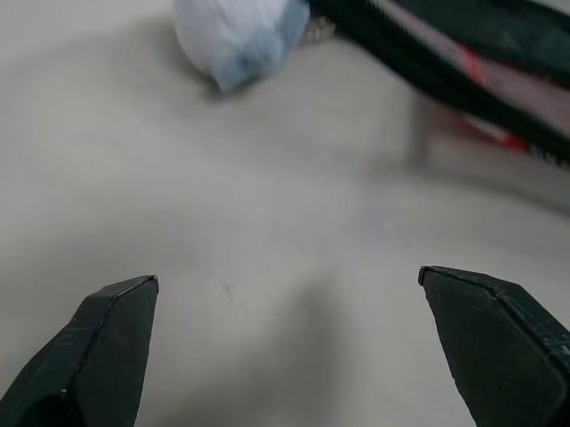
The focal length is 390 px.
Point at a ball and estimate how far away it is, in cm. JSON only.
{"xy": [231, 35], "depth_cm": 17.1}
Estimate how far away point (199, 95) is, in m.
0.189
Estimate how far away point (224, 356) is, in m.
0.123
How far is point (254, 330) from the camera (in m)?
0.129
